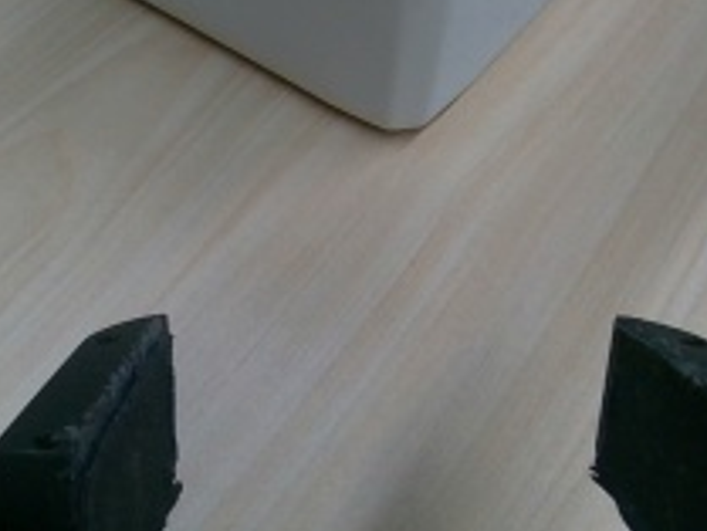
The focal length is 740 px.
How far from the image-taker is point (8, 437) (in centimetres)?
6.8

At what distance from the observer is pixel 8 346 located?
17.9 centimetres

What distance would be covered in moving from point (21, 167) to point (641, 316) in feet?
0.57

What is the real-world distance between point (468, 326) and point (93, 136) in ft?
0.40

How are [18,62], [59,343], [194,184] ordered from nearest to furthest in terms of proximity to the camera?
[59,343]
[194,184]
[18,62]

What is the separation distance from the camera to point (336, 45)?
195mm

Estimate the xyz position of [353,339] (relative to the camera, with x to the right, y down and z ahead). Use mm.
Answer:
(0, 19, 182)

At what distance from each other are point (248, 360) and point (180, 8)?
0.12 metres

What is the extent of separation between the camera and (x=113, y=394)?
0.253 ft

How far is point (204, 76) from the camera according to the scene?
227 millimetres

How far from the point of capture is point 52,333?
0.595 feet

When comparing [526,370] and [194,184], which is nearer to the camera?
[526,370]

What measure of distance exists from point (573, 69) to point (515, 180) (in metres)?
0.05

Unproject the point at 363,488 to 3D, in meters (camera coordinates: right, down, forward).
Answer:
(0.002, 0.051, 0.164)

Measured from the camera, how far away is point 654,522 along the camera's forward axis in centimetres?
9.0

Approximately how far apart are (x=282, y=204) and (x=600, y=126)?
96 millimetres

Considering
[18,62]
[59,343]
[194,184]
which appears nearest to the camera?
[59,343]

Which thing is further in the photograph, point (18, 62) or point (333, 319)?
point (18, 62)

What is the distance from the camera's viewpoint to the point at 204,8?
219 mm

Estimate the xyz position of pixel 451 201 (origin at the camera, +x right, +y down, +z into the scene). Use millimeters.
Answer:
(27, -17, 205)

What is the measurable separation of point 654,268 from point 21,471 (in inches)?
6.75

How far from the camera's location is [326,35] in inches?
7.66
